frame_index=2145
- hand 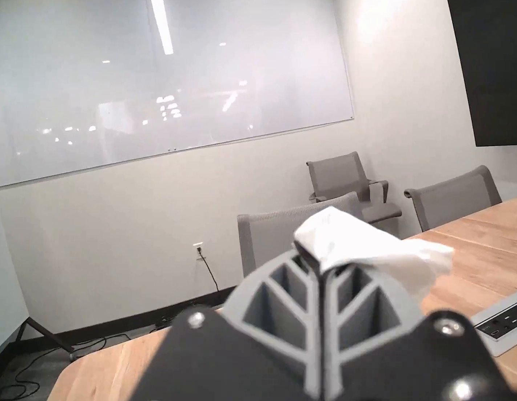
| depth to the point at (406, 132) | 7.3 ft |
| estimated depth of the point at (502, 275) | 2.4 ft |
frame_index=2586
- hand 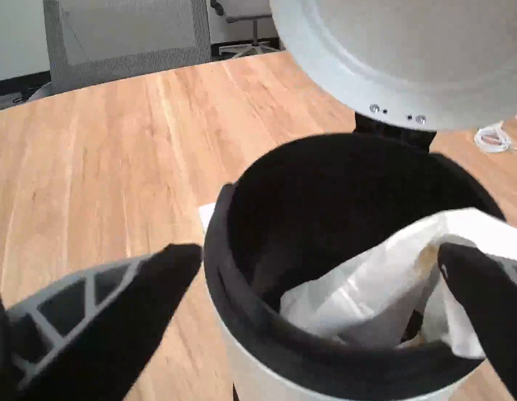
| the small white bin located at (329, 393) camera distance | 0.4 ft |
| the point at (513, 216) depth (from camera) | 1.6 ft |
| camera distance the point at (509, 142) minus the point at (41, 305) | 1.7 ft |
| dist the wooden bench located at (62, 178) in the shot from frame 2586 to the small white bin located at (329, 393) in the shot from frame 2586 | 1.9 ft |
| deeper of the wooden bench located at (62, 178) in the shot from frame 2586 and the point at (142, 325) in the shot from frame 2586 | the wooden bench located at (62, 178) in the shot from frame 2586 |
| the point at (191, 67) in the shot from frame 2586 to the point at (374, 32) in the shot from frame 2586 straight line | 2.4 ft |
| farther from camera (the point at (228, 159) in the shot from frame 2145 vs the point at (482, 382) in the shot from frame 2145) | the point at (228, 159) in the shot from frame 2145 |
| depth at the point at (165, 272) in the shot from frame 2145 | 9.0 ft |
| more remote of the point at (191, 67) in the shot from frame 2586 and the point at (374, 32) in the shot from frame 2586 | the point at (191, 67) in the shot from frame 2586 |
